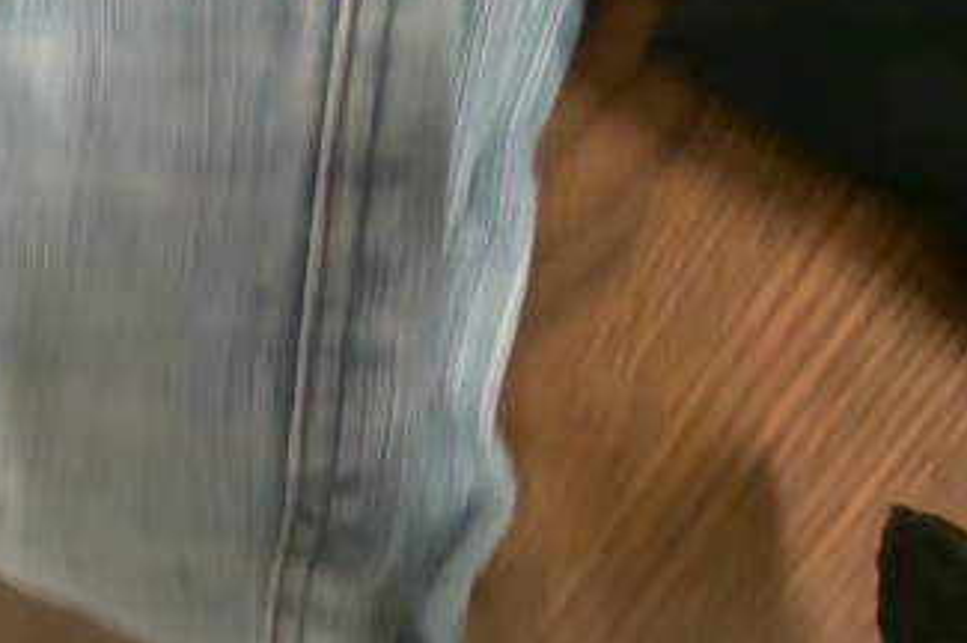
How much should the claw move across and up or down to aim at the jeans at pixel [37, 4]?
4.7 cm left, 4.1 cm up
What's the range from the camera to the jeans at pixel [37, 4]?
14.8 cm
